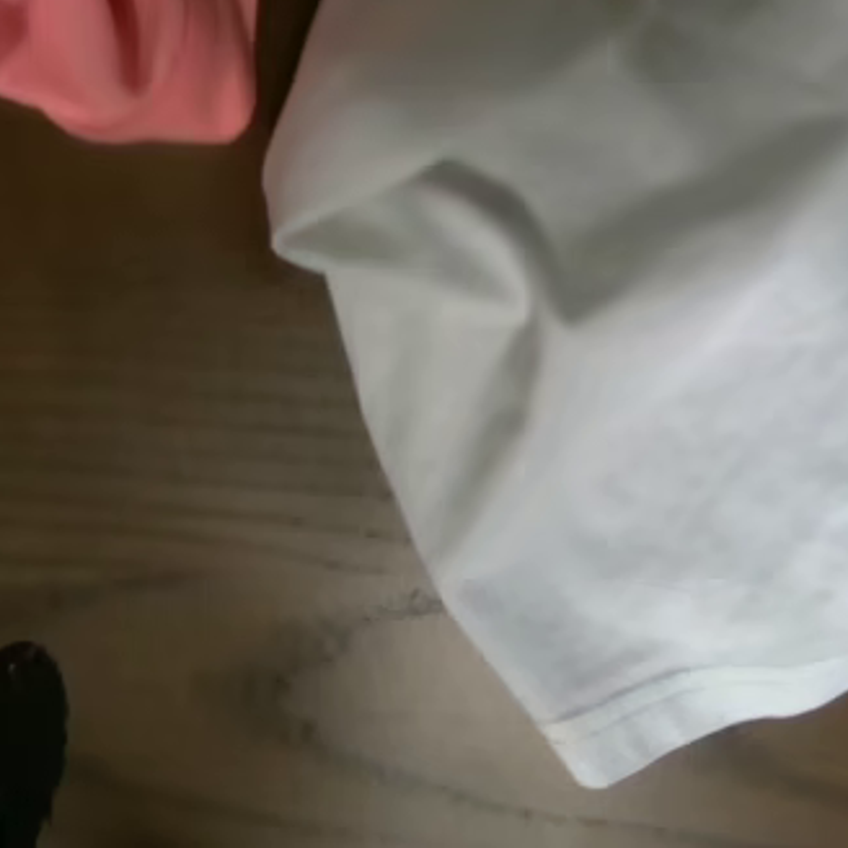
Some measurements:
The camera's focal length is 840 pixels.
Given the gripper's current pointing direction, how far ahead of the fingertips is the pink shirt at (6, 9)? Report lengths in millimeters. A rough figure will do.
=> ~85 mm
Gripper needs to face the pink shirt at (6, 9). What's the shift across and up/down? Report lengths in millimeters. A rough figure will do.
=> 75 mm left, 67 mm up
